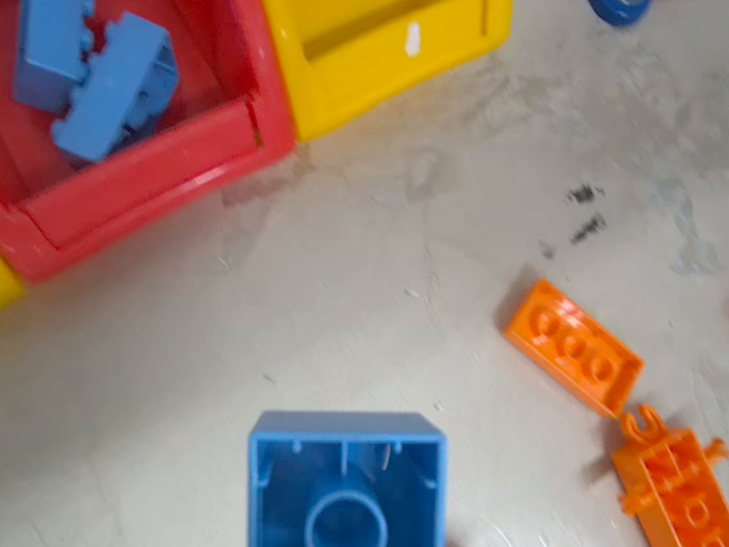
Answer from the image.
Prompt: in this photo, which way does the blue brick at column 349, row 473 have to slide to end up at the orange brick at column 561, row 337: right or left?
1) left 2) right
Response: 2

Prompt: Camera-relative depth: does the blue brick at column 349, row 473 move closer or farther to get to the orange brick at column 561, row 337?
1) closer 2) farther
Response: 2

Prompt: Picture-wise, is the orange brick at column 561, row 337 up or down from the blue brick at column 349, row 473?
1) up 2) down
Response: 1

